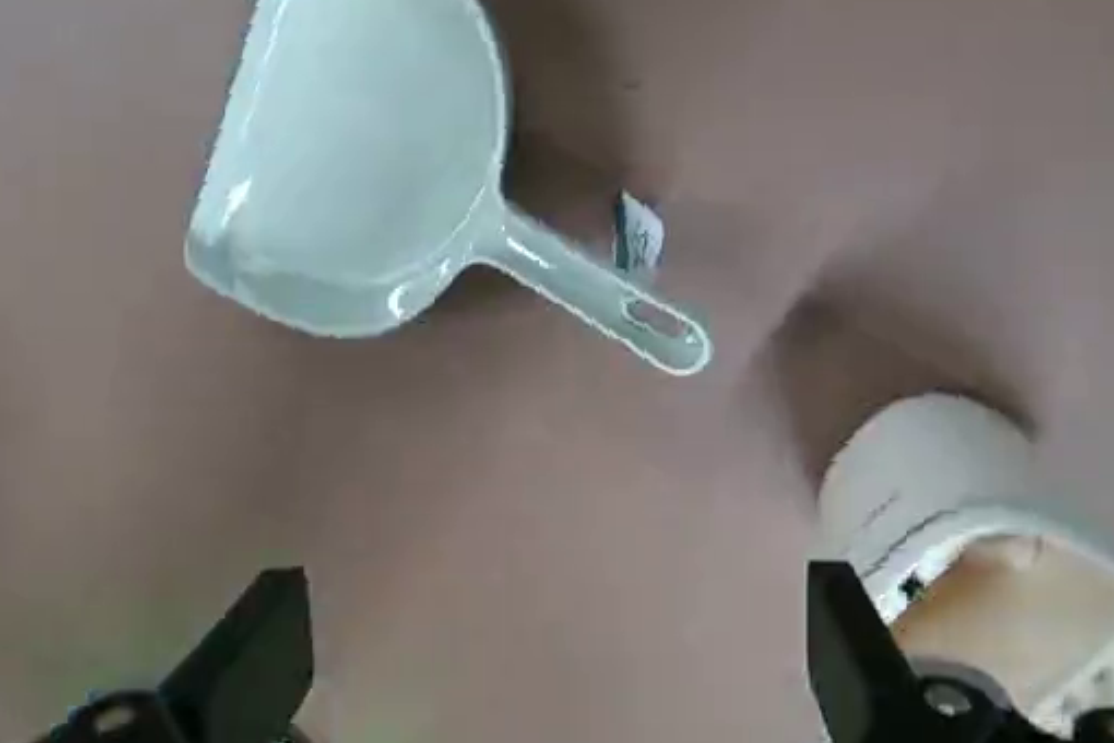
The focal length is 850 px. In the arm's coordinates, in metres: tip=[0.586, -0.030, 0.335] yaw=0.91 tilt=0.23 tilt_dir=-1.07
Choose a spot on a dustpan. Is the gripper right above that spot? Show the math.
Dustpan: pixel (357, 149)
Spot straight below the gripper: (651, 182)
Gap right in the picture ≈ -0.165 m
Gap up in the picture ≈ 0.017 m
Picture right, in the arm's axes = (cos(yaw), sin(yaw)) = (cos(0.91), sin(0.91)) = (0.614, 0.790)
Picture up, in the arm's axes = (-sin(yaw), cos(yaw)) = (-0.790, 0.614)
Move = gap right * picture right + gap up * picture up = -0.165 * (0.614, 0.790) + 0.017 * (-0.790, 0.614) = (-0.115, -0.120) m
Target = tip + move = (0.586, -0.030) + (-0.115, -0.120) = (0.471, -0.150) m
Length of the move = sqrt((-0.115)^2 + (-0.120)^2) = 0.166 m
Lined up (within 0.02 m)? 0.166 >= 0.02, so no
